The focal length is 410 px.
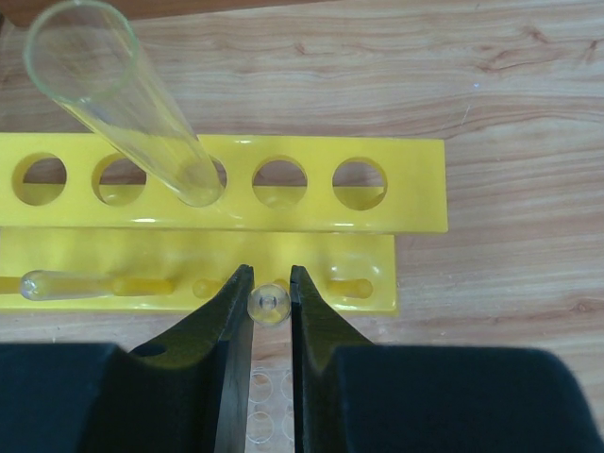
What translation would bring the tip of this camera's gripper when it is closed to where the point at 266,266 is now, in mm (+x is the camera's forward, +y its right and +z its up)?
(83, -10, -4)

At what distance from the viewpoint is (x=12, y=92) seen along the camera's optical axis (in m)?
0.25

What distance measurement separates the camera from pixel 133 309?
0.23 m

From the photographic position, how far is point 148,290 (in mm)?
188

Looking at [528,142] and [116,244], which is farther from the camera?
[528,142]

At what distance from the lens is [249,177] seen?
0.16 m

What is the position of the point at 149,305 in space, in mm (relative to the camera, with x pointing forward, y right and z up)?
(225, -86, -44)

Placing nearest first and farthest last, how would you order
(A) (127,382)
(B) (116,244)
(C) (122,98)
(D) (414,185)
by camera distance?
1. (A) (127,382)
2. (C) (122,98)
3. (D) (414,185)
4. (B) (116,244)

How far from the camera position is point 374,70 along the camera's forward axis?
26.8 centimetres

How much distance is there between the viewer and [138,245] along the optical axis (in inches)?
9.03

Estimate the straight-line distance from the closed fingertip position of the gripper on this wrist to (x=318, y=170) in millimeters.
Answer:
46

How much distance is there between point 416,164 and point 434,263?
10.7 centimetres

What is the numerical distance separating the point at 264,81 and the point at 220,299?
0.19 meters

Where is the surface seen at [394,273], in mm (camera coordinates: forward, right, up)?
(235, 53, -27)

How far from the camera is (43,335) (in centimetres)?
23.3

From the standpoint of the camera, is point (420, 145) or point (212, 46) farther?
point (212, 46)

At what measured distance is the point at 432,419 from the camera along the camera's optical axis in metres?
0.03

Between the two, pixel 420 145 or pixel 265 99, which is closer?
pixel 420 145

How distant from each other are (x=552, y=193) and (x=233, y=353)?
25.2 centimetres

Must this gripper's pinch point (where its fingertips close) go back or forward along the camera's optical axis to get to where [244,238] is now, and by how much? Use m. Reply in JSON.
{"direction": "forward", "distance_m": 0.085}

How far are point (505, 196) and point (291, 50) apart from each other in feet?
0.55

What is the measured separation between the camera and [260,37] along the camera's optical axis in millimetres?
268

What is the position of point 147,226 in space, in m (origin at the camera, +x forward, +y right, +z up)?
(0.156, -0.060, 0.000)

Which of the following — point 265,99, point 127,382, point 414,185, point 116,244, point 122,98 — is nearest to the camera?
point 127,382

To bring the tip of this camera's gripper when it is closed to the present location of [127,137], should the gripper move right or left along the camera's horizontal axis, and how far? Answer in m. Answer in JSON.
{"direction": "left", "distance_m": 0.027}

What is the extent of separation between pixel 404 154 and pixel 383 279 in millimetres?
93

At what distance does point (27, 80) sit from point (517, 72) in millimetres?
323
